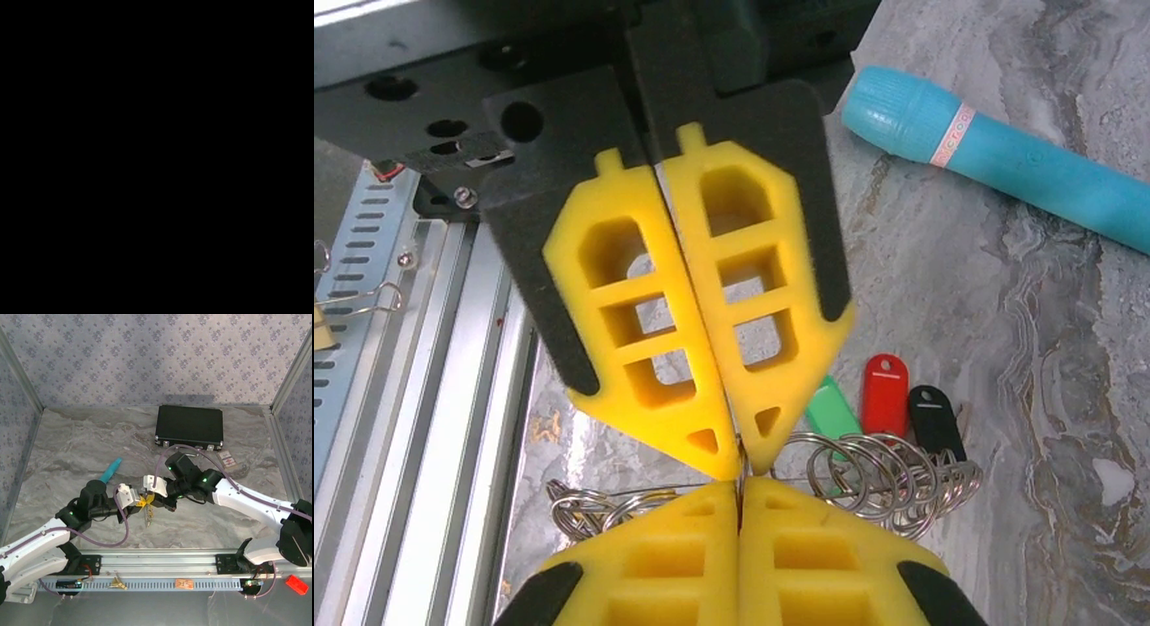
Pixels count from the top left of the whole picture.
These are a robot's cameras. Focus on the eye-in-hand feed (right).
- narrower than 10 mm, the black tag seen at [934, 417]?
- No
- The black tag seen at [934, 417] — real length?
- 35 mm
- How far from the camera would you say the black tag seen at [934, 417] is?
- 244 mm
